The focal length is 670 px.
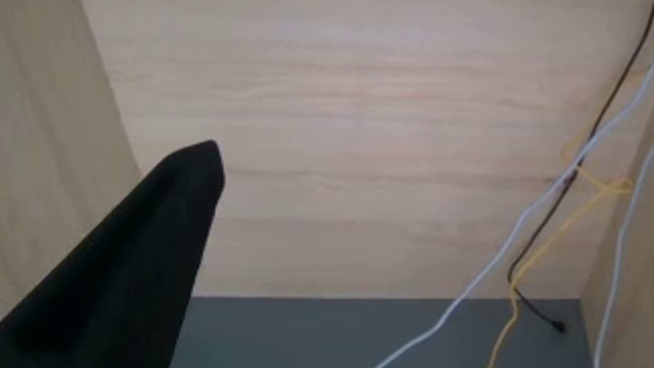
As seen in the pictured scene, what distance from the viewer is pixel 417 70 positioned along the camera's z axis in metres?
0.856

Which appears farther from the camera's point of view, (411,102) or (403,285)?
(403,285)

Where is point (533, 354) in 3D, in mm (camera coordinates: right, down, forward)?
(350, 293, 1100)

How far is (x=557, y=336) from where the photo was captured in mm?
1116

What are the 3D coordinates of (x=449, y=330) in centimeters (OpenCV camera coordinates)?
(21.2, 25.4, 113.5)

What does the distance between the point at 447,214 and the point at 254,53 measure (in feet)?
1.294

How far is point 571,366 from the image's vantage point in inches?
42.66

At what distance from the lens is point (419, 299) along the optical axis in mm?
1174

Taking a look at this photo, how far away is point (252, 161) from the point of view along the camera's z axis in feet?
3.257

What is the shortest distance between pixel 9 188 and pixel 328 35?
38.0 cm

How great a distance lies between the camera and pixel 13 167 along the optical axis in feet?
2.277

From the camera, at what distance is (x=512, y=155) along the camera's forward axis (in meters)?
0.944

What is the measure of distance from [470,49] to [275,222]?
1.416ft

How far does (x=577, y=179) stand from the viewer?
95.4 cm

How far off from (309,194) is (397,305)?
0.280m

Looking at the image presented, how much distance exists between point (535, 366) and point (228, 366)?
50.8 cm

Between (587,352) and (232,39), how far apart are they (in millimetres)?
767

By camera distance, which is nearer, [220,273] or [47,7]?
[47,7]

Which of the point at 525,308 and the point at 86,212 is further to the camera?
the point at 525,308

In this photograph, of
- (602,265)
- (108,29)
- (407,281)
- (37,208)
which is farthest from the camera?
(407,281)

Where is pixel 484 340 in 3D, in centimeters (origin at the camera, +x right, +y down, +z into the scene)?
(26.9, 27.0, 112.0)

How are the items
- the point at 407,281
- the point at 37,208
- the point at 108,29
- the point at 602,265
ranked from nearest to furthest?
1. the point at 37,208
2. the point at 108,29
3. the point at 602,265
4. the point at 407,281

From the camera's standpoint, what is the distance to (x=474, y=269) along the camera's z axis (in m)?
1.137
